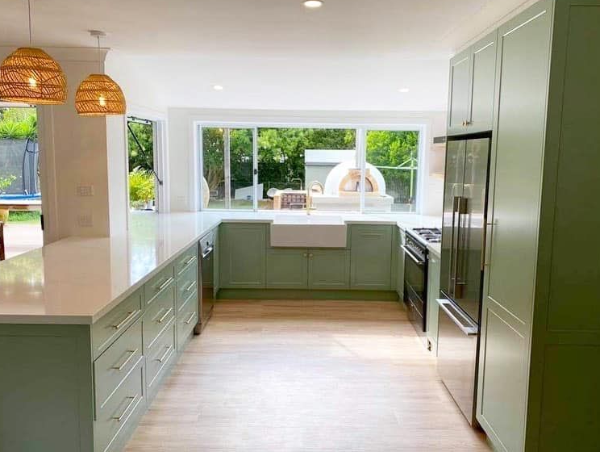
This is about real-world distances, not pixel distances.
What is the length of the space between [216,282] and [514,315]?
3.43m

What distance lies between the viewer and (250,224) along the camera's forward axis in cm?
506

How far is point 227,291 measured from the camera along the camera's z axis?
5201 mm

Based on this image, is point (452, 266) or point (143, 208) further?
point (143, 208)

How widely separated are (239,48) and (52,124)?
1.64m

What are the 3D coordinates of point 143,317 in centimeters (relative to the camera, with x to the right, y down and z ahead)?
(-90, 53, 267)

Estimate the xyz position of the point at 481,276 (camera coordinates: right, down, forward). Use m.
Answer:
(1.00, 0.28, 2.51)

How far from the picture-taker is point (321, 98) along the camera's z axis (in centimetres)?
521

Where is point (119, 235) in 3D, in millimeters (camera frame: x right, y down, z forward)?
(-1554, 79, 3991)

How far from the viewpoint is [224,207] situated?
5.88m

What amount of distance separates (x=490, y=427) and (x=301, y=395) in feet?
3.90

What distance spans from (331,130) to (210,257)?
7.90 ft

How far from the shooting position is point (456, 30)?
2.95 metres

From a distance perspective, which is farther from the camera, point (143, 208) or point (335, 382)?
point (143, 208)

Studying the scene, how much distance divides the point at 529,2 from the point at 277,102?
3.54m

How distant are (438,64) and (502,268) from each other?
265 cm

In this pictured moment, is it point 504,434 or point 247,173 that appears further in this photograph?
point 247,173

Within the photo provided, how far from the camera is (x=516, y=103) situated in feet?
6.94

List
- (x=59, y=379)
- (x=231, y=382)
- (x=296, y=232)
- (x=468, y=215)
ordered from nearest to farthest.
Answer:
(x=59, y=379)
(x=468, y=215)
(x=231, y=382)
(x=296, y=232)

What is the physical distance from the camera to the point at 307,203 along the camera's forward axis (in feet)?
19.0

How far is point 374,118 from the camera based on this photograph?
5.60m

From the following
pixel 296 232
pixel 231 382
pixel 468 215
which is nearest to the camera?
pixel 468 215

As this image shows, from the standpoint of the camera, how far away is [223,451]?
2480mm
